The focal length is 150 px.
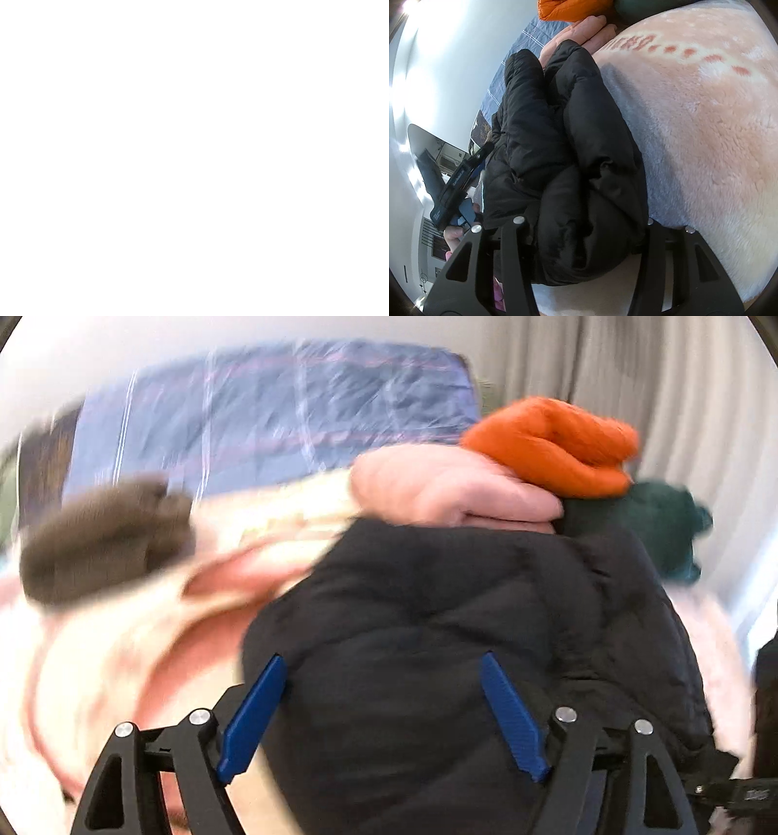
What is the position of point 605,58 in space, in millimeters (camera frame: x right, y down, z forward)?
(29, -136, 179)

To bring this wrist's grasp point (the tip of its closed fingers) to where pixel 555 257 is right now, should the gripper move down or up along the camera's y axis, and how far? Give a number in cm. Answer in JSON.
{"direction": "down", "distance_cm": 2.1}

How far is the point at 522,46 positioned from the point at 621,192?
1.189m

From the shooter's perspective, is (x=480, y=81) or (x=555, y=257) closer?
(x=555, y=257)

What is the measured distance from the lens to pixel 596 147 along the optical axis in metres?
0.083

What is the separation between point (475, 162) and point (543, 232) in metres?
0.171

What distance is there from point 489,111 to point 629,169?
140.6cm

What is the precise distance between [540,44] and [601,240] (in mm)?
1115

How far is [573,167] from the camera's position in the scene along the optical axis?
93 mm

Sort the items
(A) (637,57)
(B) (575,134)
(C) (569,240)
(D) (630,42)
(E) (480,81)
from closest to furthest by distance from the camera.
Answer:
(C) (569,240)
(B) (575,134)
(A) (637,57)
(D) (630,42)
(E) (480,81)

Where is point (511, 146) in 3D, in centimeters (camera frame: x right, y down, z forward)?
(-5.6, -0.7, 10.4)

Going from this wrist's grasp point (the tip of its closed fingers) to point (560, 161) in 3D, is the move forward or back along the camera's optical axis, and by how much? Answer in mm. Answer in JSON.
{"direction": "back", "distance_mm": 34}

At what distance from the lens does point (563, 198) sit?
3.18 inches

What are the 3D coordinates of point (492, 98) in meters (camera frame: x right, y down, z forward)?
(-0.802, -0.485, 1.056)

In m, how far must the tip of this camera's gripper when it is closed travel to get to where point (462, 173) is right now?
0.172

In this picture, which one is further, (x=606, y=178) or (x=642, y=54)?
(x=642, y=54)

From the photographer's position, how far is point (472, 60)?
2.814 feet

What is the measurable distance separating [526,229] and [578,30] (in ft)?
1.052

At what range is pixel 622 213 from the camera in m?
0.071

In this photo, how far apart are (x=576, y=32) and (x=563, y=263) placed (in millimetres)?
334

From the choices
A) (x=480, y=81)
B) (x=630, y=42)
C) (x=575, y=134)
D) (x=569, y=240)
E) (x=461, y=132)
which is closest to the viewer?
(x=569, y=240)

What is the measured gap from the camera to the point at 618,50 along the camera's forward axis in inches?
6.24

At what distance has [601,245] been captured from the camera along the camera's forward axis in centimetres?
6.2

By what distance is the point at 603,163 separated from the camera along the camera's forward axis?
79 millimetres

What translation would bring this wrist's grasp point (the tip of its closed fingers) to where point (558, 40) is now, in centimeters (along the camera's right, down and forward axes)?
(-5.4, -27.1, 10.8)

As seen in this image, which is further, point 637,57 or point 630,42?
point 630,42

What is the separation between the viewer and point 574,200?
7.8 cm
